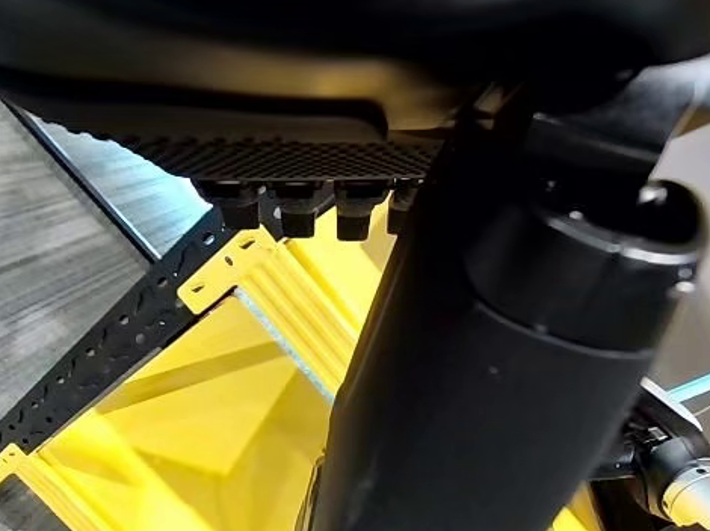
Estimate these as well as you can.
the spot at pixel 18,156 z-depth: 1037 mm
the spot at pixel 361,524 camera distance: 82 mm
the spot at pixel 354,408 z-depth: 81 mm
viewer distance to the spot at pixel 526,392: 65 mm
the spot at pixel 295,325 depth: 346 mm
